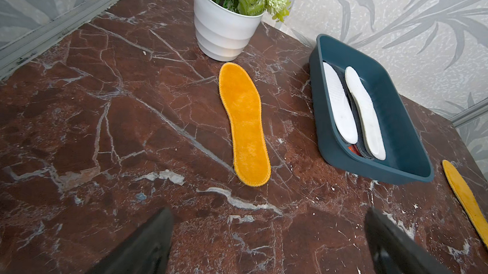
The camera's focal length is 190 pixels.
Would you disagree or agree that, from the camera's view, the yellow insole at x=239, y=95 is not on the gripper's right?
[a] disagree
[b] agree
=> [b] agree
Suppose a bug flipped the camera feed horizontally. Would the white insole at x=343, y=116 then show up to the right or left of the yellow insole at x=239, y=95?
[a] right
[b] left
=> [b] left
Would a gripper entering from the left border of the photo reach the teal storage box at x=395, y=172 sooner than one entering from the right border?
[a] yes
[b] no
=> [b] no
